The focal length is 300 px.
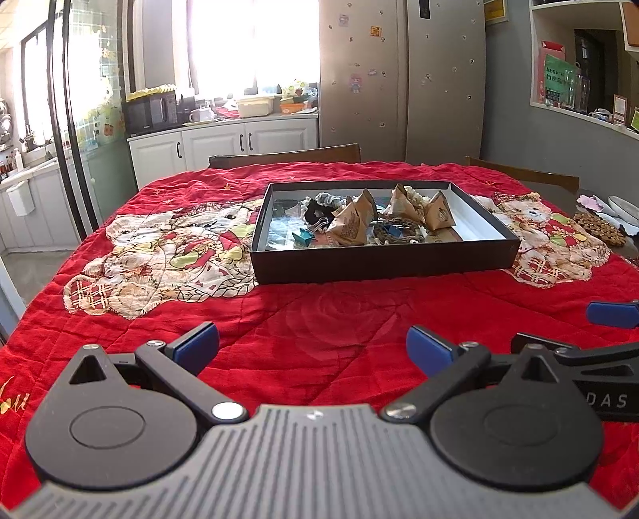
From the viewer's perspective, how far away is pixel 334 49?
1.189 metres

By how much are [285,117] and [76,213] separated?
1454 millimetres

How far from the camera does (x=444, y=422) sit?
2.08 inches

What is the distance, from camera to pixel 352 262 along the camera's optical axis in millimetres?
301

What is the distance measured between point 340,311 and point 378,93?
1.368 metres

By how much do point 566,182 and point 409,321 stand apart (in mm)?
956

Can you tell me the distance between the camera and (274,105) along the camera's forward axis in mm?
1820

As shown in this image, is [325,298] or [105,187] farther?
[105,187]

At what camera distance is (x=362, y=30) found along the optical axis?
1.132m

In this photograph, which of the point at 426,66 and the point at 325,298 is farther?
the point at 426,66

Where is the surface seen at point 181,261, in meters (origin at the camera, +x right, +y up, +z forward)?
(-0.172, -0.010, 0.352)

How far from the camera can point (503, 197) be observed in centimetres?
51.4

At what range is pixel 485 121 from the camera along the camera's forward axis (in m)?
1.390

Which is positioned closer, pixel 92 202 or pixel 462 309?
pixel 462 309

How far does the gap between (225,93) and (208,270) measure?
2.154m

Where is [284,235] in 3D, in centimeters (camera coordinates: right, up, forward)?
(-4.2, 2.4, 38.7)

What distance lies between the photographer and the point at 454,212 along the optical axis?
451 millimetres
